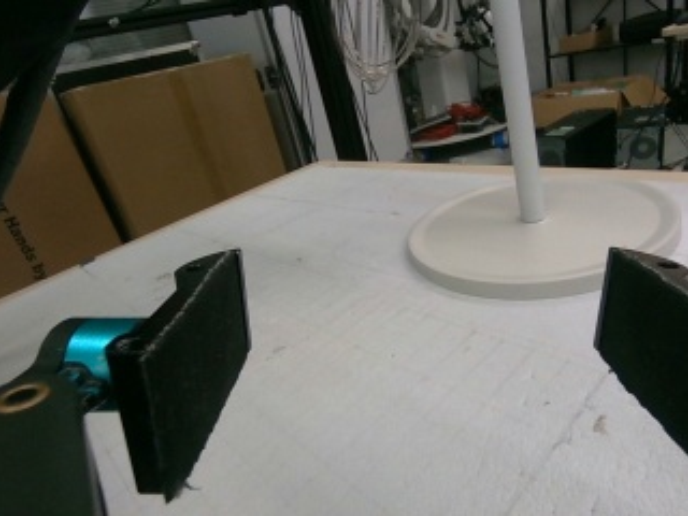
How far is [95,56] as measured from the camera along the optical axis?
6.949 ft

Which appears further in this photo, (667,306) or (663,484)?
(663,484)

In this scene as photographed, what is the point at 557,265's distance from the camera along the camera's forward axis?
0.30 meters

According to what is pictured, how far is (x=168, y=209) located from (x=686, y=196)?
199.8 centimetres

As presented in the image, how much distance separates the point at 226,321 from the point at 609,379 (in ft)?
0.66

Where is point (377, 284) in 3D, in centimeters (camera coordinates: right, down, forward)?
(2.7, 2.1, 36.7)

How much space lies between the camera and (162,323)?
0.07 meters

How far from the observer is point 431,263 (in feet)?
1.15

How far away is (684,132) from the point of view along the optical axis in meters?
2.15

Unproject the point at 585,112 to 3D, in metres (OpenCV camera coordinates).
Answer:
(0.992, -0.595, 1.846)

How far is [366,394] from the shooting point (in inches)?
10.07

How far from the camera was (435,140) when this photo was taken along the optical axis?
2996 mm

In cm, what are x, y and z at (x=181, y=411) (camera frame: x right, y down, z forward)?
(-2.6, 2.5, 7.7)

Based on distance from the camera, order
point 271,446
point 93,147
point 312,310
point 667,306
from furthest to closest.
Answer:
point 93,147 > point 312,310 > point 271,446 > point 667,306

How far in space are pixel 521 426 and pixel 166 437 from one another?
18.0 cm

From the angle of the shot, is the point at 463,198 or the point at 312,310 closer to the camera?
the point at 312,310

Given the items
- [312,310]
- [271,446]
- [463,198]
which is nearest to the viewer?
[271,446]

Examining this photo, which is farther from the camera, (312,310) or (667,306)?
(312,310)

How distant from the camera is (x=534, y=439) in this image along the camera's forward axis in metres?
0.20

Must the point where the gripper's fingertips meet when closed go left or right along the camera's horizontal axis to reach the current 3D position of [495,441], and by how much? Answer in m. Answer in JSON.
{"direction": "right", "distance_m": 0.052}

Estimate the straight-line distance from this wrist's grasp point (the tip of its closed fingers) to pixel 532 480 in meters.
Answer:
0.12

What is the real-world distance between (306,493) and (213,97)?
2154 mm

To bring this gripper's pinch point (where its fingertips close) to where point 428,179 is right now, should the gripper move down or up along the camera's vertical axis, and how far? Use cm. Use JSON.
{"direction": "up", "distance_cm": 10.4}

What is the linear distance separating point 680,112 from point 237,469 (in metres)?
2.89

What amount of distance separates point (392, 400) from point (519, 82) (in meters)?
0.24

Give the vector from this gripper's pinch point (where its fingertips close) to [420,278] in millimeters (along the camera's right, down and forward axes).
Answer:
(43, 9, 244)

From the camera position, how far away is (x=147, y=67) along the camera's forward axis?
214.2 cm
